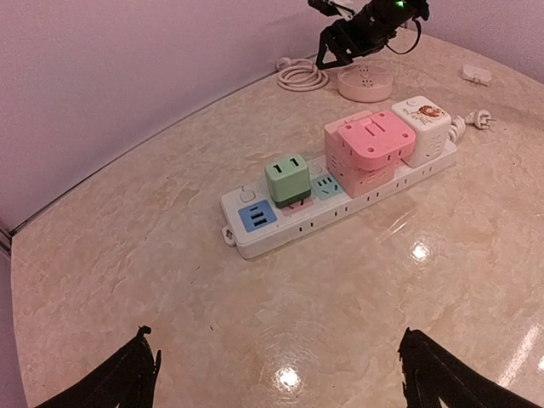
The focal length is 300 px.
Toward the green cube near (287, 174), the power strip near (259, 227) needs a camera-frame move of 2.8 cm to the right, 5.2 cm up and 2.0 cm back.
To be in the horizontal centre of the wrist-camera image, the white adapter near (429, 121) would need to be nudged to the left.
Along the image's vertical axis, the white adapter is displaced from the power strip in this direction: up.
